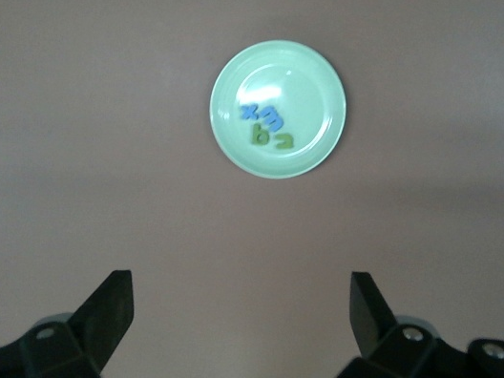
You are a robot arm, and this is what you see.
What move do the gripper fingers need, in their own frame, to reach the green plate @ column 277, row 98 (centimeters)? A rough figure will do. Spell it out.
right: three centimetres, up: eleven centimetres, forward: forty-one centimetres
